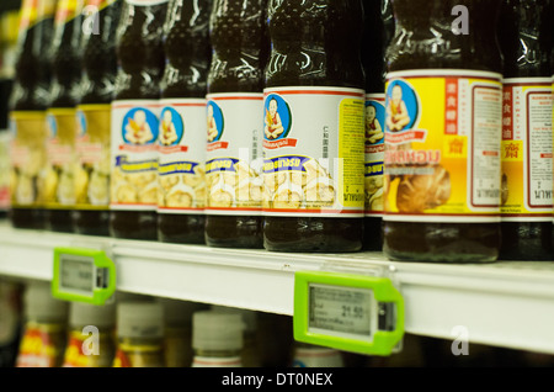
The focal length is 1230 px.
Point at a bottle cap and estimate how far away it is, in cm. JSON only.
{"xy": [217, 330], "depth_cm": 95.4}
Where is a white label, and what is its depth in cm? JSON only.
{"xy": [314, 152], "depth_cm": 83.4}
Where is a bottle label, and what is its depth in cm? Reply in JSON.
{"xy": [443, 146], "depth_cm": 75.6}
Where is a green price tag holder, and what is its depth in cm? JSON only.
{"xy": [349, 312], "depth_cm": 75.6}
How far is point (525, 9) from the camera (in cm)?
81.7
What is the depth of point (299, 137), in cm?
83.6
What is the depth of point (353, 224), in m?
0.859
